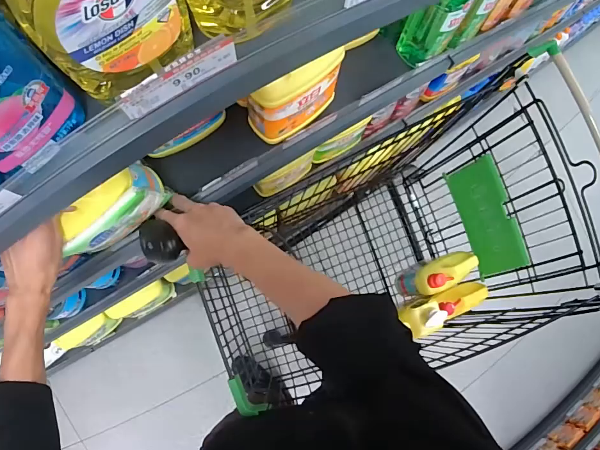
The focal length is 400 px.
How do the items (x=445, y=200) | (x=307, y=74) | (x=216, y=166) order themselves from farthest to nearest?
(x=445, y=200) > (x=216, y=166) > (x=307, y=74)

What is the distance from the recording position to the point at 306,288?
38.6cm

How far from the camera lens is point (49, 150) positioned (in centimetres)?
27.2

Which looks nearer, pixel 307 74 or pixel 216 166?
pixel 307 74

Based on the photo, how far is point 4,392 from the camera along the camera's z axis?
0.32m

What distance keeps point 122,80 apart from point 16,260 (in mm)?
226

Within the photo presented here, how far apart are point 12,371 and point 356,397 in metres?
0.36

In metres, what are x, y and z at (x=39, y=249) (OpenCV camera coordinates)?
(-0.274, 0.027, 0.352)

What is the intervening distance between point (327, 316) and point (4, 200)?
0.32 metres

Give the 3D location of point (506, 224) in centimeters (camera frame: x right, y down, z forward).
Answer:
(47.9, -0.1, 81.6)

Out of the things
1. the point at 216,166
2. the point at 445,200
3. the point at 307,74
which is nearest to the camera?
the point at 307,74

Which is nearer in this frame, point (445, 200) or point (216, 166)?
point (216, 166)

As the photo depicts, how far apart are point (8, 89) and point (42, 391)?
339 mm

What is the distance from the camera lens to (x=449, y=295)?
0.85 meters

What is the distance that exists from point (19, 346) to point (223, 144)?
0.50 metres

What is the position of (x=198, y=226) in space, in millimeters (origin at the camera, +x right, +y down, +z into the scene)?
(-131, 2, 498)

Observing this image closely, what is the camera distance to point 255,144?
77.9cm

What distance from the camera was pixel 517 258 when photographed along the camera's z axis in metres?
0.81

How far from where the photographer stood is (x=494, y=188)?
82.4 cm

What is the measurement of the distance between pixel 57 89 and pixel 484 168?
2.777 ft

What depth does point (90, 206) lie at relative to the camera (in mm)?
410

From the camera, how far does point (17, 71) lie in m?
0.19
